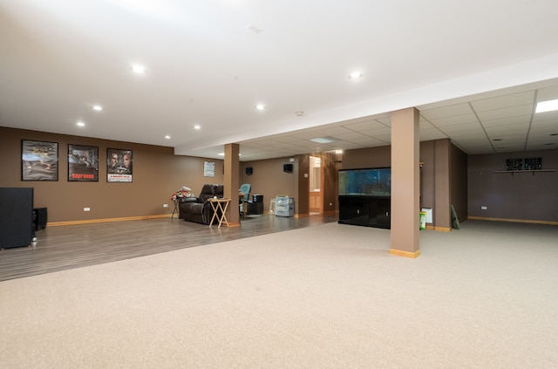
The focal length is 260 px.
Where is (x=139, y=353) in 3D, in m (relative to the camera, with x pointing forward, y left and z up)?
(1.60, 0.87, -1.05)

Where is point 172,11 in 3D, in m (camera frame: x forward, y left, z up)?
(2.13, 0.88, 1.43)

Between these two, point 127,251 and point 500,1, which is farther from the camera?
point 127,251

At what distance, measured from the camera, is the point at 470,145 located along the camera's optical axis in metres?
6.95

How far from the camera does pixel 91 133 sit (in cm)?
695

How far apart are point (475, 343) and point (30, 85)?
19.2 feet

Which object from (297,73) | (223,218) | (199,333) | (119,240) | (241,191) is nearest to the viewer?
(199,333)

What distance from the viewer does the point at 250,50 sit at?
2.75 metres

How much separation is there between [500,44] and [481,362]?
114 inches

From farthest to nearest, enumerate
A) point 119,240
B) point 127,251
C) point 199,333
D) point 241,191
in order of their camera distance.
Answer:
point 241,191
point 119,240
point 127,251
point 199,333

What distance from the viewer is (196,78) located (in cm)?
347

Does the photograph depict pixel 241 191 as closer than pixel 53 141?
No

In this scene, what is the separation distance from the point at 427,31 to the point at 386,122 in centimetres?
255

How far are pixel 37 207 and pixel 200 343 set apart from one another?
7546 millimetres

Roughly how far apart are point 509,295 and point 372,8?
2934mm

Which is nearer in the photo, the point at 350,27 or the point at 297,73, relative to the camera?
the point at 350,27

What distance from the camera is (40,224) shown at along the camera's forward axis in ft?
20.5

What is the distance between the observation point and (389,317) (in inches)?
81.6

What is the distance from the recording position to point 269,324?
1.94 meters

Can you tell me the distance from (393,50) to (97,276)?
4148mm

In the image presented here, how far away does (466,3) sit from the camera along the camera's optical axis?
2059mm

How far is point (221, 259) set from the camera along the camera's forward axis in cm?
369

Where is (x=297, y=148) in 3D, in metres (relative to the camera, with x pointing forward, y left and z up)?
(8.00, -0.58, 1.11)
